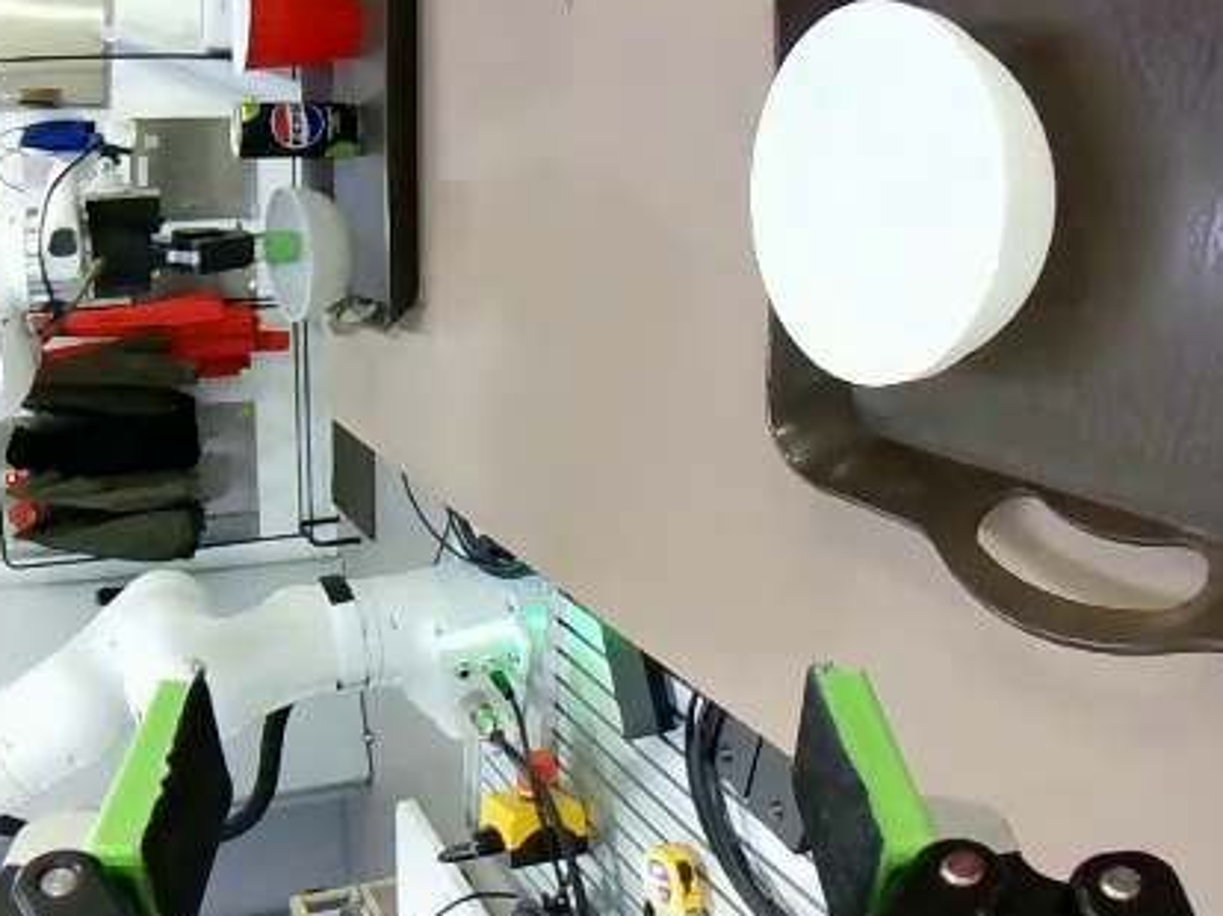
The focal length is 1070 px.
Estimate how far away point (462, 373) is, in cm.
78.1
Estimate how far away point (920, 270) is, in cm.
27.9
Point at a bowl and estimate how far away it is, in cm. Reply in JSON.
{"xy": [902, 190], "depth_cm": 28.3}
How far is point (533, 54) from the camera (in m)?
0.63
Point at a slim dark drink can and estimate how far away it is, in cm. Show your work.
Location: (264, 131)
Edge pixels: (231, 131), (358, 131)
Span in pixels = 358 - 231 = 127 px
Actual span ≈ 11.7 cm
Depth = focal length · actual span / span in pixels = 1070 · 11.7 / 127 = 98.6 cm
